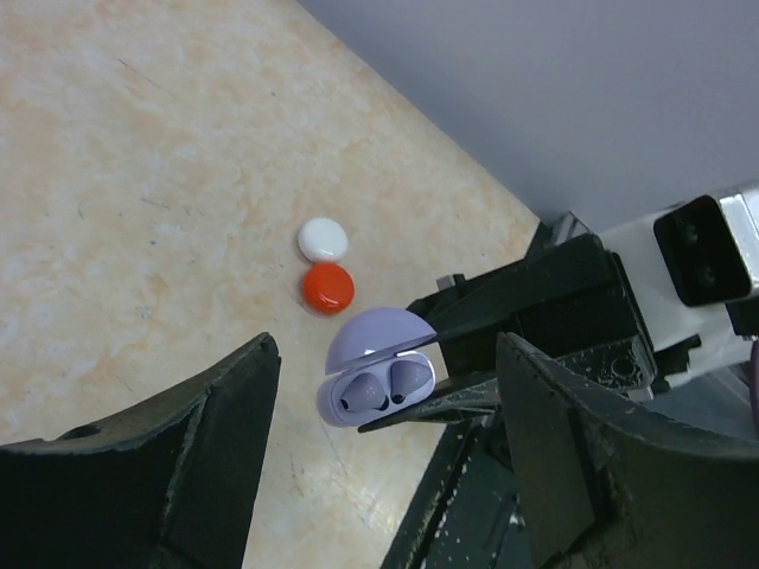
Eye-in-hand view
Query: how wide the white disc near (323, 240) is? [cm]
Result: 4.8 cm
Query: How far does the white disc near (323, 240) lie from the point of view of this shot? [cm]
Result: 44.2 cm
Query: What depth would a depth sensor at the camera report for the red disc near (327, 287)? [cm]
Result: 42.0 cm
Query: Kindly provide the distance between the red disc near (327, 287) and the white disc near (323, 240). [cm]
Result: 5.1 cm
